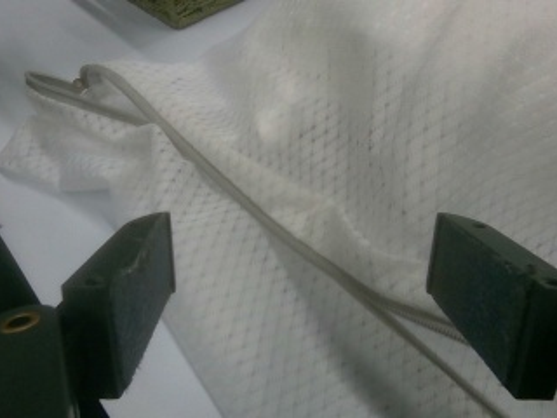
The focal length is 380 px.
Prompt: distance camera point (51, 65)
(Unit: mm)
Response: 305

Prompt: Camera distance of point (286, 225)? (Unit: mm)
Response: 205

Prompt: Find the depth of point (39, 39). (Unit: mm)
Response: 327

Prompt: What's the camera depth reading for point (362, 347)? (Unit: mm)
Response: 171

